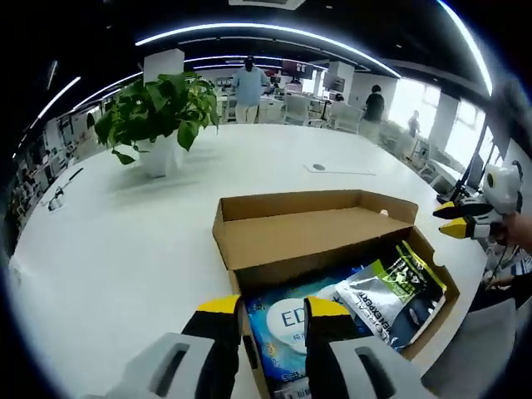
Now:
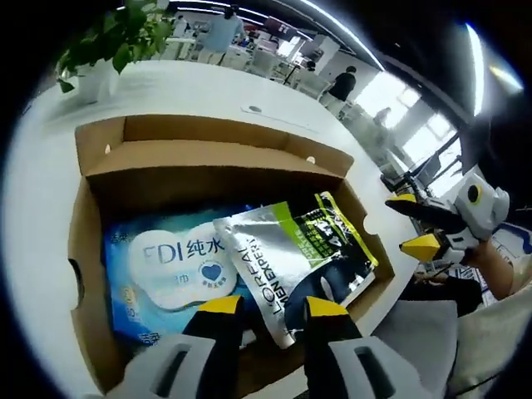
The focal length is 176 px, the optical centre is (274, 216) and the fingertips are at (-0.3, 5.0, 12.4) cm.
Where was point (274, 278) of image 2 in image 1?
[381, 317]
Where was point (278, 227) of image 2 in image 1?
[377, 280]
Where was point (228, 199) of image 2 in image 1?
[338, 266]
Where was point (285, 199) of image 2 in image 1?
[377, 256]
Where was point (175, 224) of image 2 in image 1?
[303, 292]
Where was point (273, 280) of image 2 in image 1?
[380, 318]
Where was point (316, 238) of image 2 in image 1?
[402, 281]
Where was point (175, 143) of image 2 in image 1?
[274, 221]
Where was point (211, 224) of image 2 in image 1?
[331, 288]
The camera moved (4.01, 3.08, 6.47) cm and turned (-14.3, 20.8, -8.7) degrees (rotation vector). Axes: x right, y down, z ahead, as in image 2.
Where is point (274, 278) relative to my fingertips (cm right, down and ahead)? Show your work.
In image 1: (381, 317)
Lens distortion: too large to triangulate
Depth ≈ 13.1 cm
Right of the camera ≈ 0.0 cm
Down from the camera ≈ 4.8 cm
From the fingertips = (right, down, depth) - fingertips = (0.0, 4.8, 13.1) - (-0.3, 5.0, 12.4) = (0.3, -0.2, 0.7) cm
Is that point where the fingertips would close? maybe
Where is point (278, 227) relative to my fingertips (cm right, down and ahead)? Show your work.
In image 1: (377, 280)
Lens distortion: too large to triangulate
Depth ≈ 16.6 cm
Right of the camera = (x - centre x) · depth / focal length = (278 - 274) · 16.6 / 176 = 0.4 cm
Down from the camera = (y - centre y) · depth / focal length = (227 - 216) · 16.6 / 176 = 1.0 cm
From the fingertips = (right, down, depth) - fingertips = (0.4, 1.0, 16.6) - (-0.3, 5.0, 12.4) = (0.7, -4.0, 4.2) cm
Is that point where the fingertips would close? no
